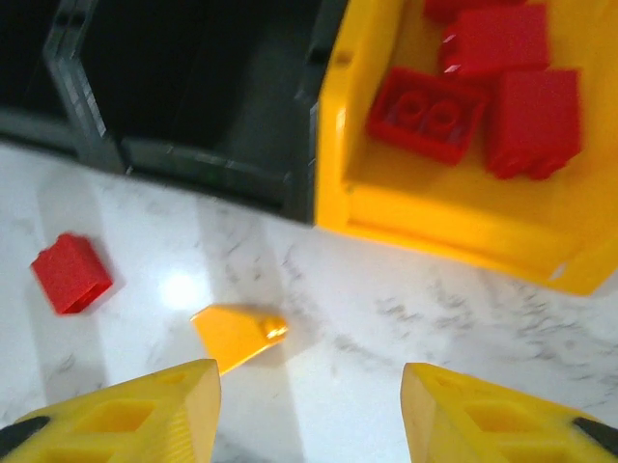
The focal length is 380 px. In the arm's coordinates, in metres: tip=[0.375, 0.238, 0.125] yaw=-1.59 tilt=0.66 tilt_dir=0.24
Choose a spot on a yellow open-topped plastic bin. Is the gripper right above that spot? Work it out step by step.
Yellow open-topped plastic bin: pixel (547, 231)
Going straight down, the gripper lands at: (353, 345)
Gap right in the image ≈ 0.081 m
Gap up in the image ≈ 0.048 m
Image right, in the arm's axes = (cos(yaw), sin(yaw)) = (cos(-1.59), sin(-1.59)) = (-0.019, -1.000)
Image up, in the arm's axes = (-sin(yaw), cos(yaw)) = (1.000, -0.019)
Move = gap right × image right + gap up × image up = 0.081 × (-0.019, -1.000) + 0.048 × (1.000, -0.019) = (0.046, -0.082) m
Goal = tip + move = (0.375, 0.238) + (0.046, -0.082) = (0.421, 0.156) m
Length of the move = √(0.046² + (-0.082)²) = 0.094 m
Lined up (within 0.02 m)? 0.094 ≥ 0.02, so no
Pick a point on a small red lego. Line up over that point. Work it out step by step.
Small red lego: pixel (494, 40)
Going straight down, the gripper lands at: (353, 345)
Gap right in the image ≈ 0.071 m
Gap up in the image ≈ 0.139 m
Image right, in the arm's axes = (cos(yaw), sin(yaw)) = (cos(-1.59), sin(-1.59)) = (-0.019, -1.000)
Image up, in the arm's axes = (-sin(yaw), cos(yaw)) = (1.000, -0.019)
Move = gap right × image right + gap up × image up = 0.071 × (-0.019, -1.000) + 0.139 × (1.000, -0.019) = (0.138, -0.074) m
Goal = tip + move = (0.375, 0.238) + (0.138, -0.074) = (0.513, 0.164) m
Length of the move = √(0.138² + (-0.074)²) = 0.157 m
Lined up before moving (within 0.02 m)? 0.157 ≥ 0.02, so no
